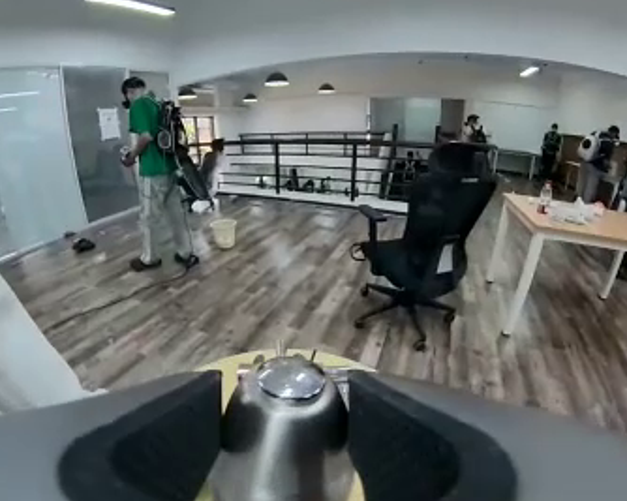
Comparing the spot at [519, 216] and the spot at [246, 203], the smaller distance from the camera belongs to the spot at [519, 216].
The photo places the spot at [507, 381] at a depth of 134 cm.
The spot at [515, 197] is at a depth of 188 cm.
The spot at [192, 226] lies at roughly 353 cm from the camera.
The range from the camera to the spot at [496, 36] is 260 cm.
